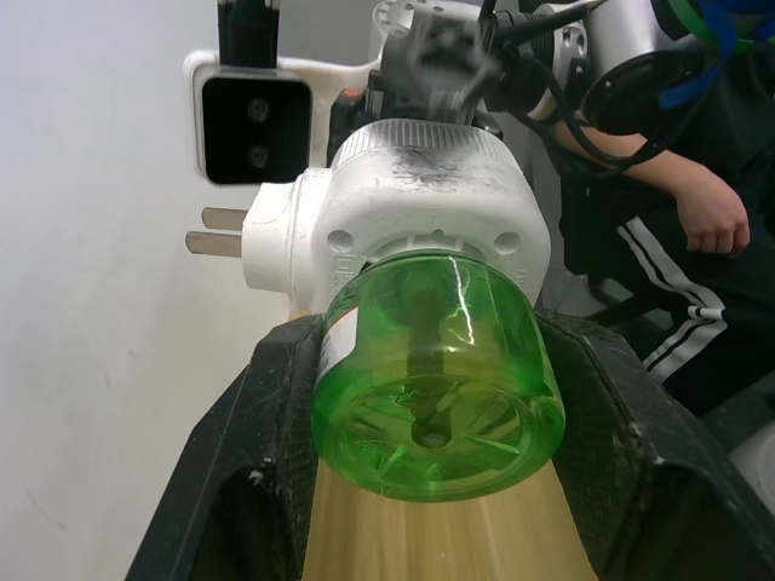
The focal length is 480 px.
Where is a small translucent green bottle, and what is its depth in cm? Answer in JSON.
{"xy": [437, 406], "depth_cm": 7.4}
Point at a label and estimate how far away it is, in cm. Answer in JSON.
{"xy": [337, 345], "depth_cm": 8.0}
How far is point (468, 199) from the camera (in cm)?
9.2
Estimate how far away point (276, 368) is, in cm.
7.2
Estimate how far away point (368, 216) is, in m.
0.093
